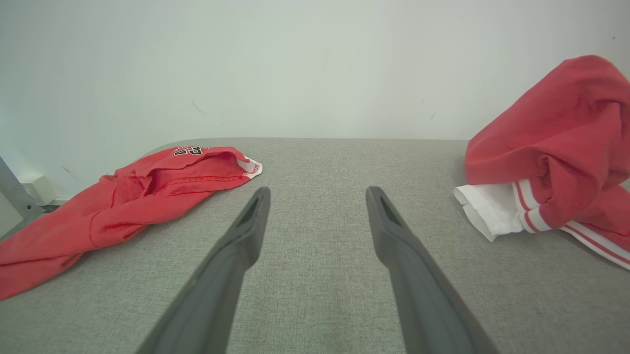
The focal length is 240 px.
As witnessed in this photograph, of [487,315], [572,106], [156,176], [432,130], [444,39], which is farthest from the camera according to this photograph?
[432,130]

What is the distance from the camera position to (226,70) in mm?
550

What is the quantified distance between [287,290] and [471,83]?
0.629 meters

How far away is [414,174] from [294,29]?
1.373 feet

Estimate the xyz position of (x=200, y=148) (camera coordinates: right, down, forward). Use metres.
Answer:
(-0.158, -0.055, 0.323)

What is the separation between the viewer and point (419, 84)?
1.826ft

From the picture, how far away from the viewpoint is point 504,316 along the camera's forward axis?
171 millimetres

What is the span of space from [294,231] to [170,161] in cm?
17.3

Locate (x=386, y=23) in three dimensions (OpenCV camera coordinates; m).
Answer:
(0.152, -0.353, 0.496)

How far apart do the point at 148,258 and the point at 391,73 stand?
57.6 cm

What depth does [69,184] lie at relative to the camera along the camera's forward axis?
718 millimetres

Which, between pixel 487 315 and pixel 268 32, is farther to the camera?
pixel 268 32

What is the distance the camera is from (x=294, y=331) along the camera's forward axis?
0.553 ft

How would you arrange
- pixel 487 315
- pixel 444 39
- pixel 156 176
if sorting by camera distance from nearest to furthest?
pixel 487 315, pixel 156 176, pixel 444 39

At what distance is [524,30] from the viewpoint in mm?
488

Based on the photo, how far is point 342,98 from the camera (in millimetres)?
577

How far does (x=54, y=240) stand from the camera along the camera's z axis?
19.9 centimetres

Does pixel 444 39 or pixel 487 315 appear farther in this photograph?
pixel 444 39

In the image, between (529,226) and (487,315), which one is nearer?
(487,315)

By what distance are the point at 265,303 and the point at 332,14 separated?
0.558 metres

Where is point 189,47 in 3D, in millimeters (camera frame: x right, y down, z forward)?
(-288, -322, 527)

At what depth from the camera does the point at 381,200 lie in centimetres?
9.8

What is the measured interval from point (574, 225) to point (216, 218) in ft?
1.209
